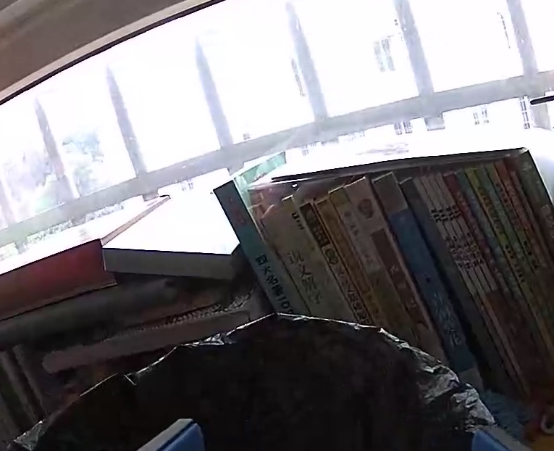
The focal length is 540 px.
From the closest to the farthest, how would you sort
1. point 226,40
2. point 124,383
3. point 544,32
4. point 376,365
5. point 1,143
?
point 376,365 < point 124,383 < point 544,32 < point 226,40 < point 1,143

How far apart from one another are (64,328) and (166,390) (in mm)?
153

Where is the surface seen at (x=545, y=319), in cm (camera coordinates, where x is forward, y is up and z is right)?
(37.6, -6.9, 20.6)

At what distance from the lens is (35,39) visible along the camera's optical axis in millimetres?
546

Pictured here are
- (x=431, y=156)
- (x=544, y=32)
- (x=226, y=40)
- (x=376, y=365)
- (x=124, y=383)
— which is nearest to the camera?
(x=376, y=365)

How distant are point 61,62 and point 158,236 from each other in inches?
11.07

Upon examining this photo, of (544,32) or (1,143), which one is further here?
(1,143)

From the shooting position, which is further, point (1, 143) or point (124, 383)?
point (1, 143)

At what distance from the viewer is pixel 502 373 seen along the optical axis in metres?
0.39

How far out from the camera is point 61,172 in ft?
2.30

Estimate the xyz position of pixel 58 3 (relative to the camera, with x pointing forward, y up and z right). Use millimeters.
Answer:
(527, 249, -243)

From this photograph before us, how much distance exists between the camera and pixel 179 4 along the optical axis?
50.4cm

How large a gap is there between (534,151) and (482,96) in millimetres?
222

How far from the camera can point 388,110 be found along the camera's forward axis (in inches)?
22.99

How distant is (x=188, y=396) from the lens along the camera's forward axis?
12.49 inches

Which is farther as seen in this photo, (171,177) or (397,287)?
(171,177)

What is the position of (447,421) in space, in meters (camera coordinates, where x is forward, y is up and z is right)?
(0.223, -0.087, 0.076)

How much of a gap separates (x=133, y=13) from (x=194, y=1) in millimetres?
64

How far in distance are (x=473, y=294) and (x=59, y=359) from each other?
34.1cm

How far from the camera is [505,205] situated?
0.36 m

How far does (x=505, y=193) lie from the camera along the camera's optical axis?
1.190ft

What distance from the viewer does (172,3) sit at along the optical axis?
1.649ft

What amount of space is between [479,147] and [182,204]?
0.898ft
